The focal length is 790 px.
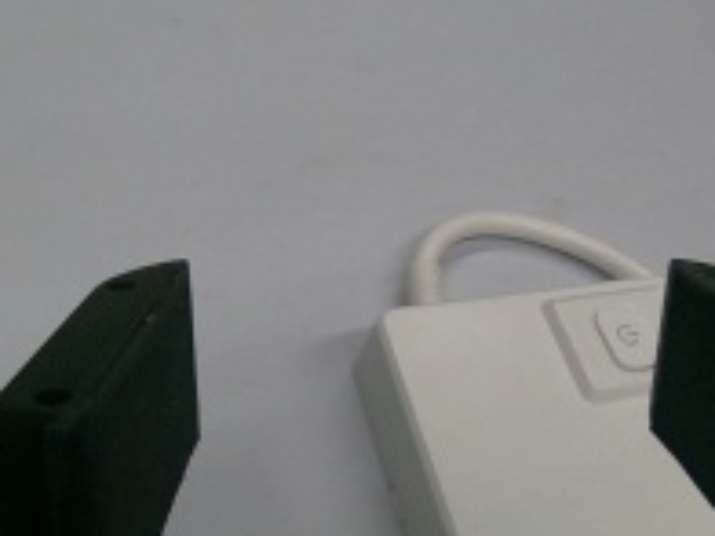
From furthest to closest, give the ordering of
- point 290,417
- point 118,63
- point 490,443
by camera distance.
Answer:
point 118,63 > point 290,417 > point 490,443

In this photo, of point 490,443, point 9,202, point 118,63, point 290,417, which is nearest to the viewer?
point 490,443

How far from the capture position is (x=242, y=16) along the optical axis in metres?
0.280

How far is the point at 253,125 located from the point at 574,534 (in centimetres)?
15.4

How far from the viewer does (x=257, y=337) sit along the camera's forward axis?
0.671 ft

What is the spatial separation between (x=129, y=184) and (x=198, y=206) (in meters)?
0.020

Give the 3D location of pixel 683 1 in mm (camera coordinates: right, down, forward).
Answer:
(140, -114, 342)

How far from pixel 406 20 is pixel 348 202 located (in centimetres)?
9.5

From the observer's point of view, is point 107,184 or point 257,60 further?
point 257,60

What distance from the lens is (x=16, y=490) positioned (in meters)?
0.072

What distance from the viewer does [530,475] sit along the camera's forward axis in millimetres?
168

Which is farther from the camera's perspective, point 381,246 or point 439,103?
point 439,103

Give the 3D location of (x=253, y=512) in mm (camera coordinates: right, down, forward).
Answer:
(-23, 55, 177)

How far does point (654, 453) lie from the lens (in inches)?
6.93

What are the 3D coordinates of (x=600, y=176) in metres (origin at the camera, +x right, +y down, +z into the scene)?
(0.082, -0.030, 0.266)

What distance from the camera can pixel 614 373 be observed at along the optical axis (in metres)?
0.186

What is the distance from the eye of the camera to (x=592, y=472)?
0.171 metres

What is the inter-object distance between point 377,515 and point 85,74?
0.527ft

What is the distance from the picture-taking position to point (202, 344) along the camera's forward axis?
0.200 meters

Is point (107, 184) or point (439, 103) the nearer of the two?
point (107, 184)

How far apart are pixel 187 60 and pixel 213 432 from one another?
0.131m

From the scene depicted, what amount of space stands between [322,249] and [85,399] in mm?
154

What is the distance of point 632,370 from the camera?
0.187 meters
